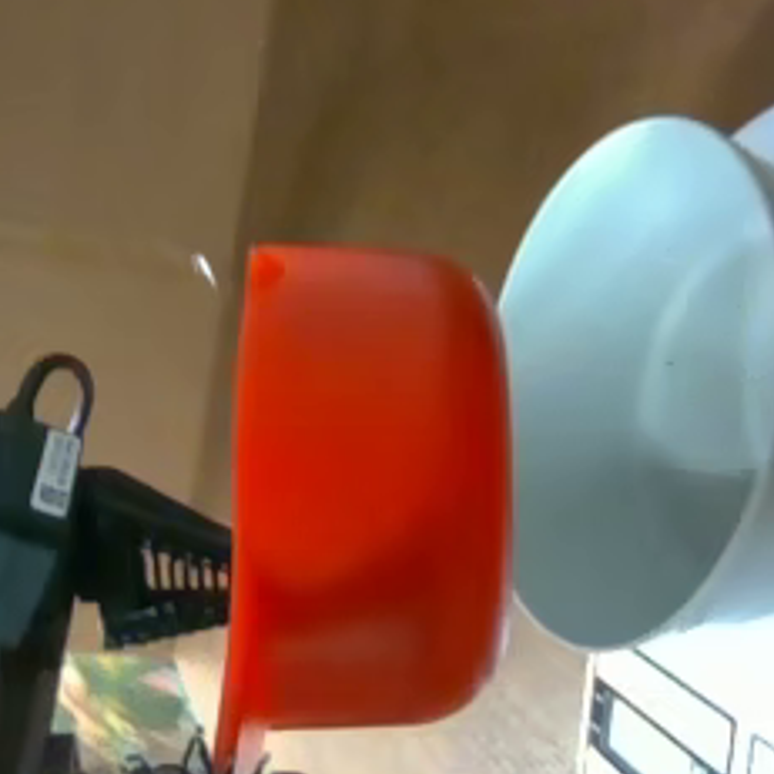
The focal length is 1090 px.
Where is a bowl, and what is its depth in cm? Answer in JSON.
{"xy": [715, 346], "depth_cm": 28.0}
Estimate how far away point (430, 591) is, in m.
0.117
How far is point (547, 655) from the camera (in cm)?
42.1
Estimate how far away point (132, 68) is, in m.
0.990
